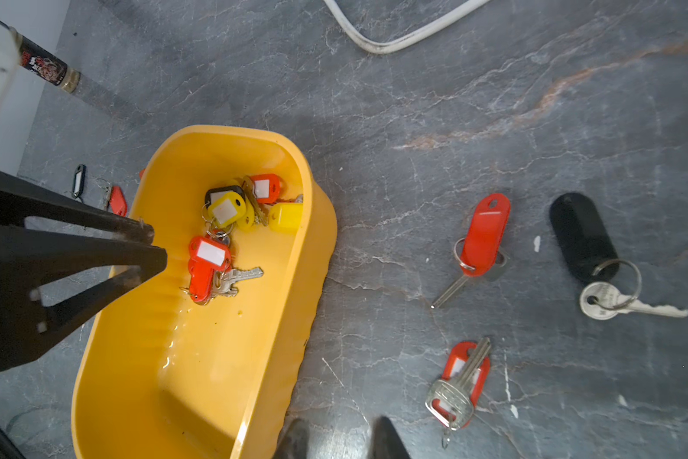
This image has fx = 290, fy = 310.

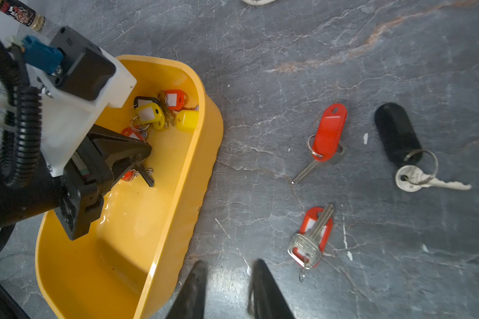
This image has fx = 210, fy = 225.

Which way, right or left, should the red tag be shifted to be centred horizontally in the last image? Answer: Left.
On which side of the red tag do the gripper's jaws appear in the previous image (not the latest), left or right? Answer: Left.
